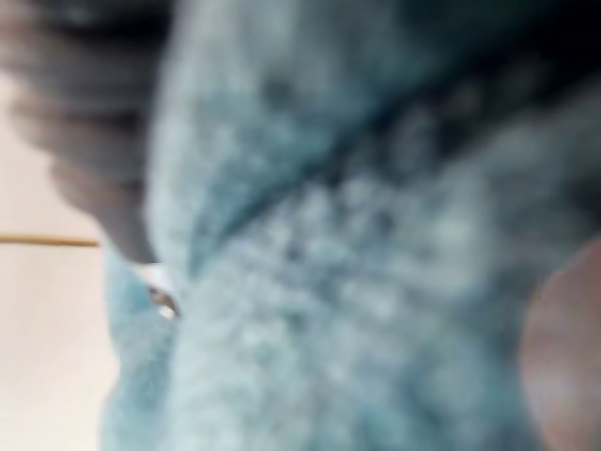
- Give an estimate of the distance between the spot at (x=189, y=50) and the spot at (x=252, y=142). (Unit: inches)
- Approximately 1 in.
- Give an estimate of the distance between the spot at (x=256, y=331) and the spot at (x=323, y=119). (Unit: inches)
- Approximately 2 in.
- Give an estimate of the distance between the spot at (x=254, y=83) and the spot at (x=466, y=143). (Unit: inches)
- Approximately 2 in.
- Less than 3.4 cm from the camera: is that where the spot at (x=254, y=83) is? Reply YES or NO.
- NO.
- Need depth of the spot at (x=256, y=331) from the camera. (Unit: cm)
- Approximately 7 cm.
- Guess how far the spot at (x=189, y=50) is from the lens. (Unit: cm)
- Approximately 7 cm.
